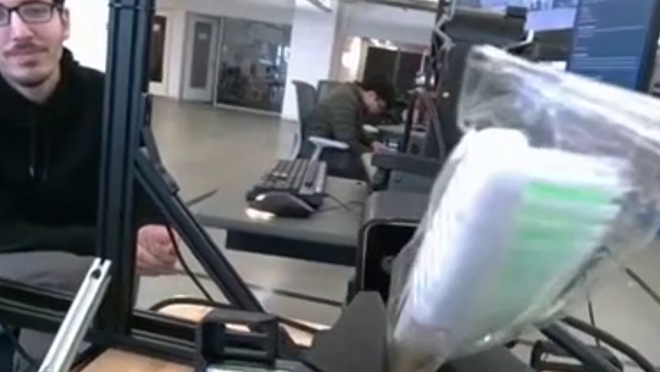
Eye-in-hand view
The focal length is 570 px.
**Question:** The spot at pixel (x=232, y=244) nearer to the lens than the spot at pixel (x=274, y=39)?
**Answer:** yes

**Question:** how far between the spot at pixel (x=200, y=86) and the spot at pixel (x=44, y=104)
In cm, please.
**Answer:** I get 408.6 cm.

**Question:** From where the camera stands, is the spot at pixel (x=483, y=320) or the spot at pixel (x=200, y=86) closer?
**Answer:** I'd say the spot at pixel (x=483, y=320).

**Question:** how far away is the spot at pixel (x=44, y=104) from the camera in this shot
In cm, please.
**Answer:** 99.0 cm or so.

